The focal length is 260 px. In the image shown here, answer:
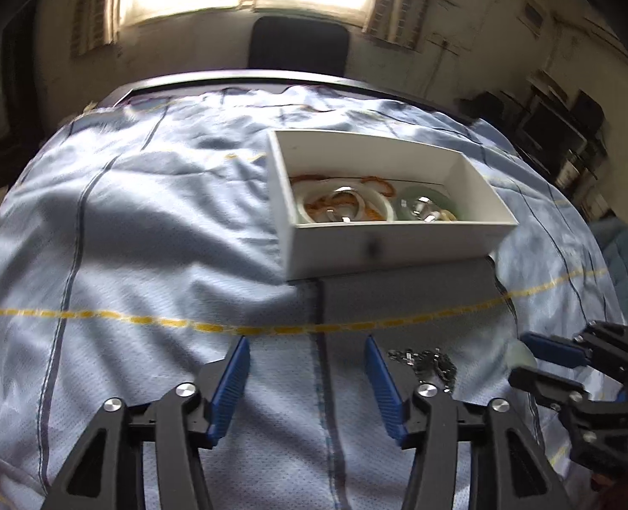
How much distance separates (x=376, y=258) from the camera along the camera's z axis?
15.0 centimetres

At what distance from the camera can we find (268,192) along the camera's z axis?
189 mm

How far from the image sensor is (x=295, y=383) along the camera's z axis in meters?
0.12

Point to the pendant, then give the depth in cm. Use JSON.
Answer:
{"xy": [517, 350], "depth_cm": 11.8}

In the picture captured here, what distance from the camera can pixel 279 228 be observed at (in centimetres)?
15.2

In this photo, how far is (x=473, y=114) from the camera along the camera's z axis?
1137 mm

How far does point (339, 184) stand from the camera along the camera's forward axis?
0.19 metres

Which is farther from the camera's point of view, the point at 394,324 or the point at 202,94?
the point at 202,94

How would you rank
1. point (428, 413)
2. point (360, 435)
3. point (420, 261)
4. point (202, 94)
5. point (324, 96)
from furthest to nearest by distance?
point (324, 96) > point (202, 94) > point (420, 261) > point (360, 435) > point (428, 413)

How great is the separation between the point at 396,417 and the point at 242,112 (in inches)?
11.84

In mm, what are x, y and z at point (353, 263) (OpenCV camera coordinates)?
(22, 5, 148)

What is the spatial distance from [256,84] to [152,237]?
0.38 meters

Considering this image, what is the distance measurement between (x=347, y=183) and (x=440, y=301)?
108mm

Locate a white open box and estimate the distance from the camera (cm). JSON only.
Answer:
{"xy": [391, 245], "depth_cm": 14.3}

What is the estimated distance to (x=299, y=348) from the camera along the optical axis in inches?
4.97

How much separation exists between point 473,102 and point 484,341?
5.136 feet

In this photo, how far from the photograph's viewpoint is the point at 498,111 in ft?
3.39

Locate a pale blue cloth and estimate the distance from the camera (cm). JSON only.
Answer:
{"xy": [137, 240], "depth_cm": 13.5}

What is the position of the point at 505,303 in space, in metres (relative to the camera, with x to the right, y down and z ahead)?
(0.159, 0.037, 0.171)

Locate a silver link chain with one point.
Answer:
(427,362)

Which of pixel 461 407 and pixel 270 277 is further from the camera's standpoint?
pixel 270 277
